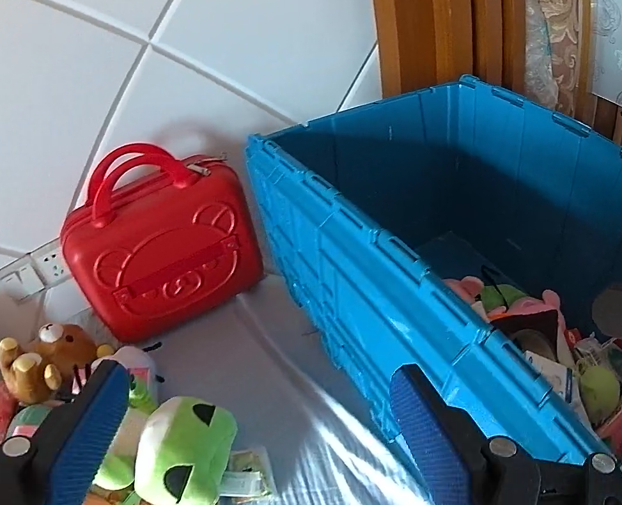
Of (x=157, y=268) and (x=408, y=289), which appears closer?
(x=408, y=289)

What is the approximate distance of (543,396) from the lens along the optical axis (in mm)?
187

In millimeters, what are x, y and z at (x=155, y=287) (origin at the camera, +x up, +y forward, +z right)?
(-52, 559, -231)

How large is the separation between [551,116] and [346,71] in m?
0.382

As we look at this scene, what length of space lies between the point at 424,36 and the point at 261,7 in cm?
28.4

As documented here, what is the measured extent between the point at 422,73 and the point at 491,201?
25.5 centimetres

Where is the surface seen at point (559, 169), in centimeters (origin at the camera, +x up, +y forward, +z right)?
(11.6, 47.5, 35.9)

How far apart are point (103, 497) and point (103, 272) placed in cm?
31.1

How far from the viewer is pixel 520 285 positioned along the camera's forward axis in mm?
602

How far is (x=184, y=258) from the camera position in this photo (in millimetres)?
561

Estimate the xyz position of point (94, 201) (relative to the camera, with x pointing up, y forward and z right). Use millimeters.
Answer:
(72, 485, -297)

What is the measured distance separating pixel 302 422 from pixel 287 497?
0.109 m

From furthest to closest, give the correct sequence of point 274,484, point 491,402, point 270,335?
point 270,335
point 274,484
point 491,402

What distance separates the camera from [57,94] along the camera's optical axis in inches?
18.46

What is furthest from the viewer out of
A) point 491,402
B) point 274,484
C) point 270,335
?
point 270,335

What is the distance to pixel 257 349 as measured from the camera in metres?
0.597

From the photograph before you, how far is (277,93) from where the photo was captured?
25.46 inches

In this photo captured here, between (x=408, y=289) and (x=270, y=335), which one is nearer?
(x=408, y=289)

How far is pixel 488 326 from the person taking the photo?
23.0 cm

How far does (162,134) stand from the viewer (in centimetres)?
59.0

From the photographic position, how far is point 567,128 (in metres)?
0.441

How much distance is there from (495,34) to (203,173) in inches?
22.84

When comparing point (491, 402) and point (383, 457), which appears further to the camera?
point (383, 457)
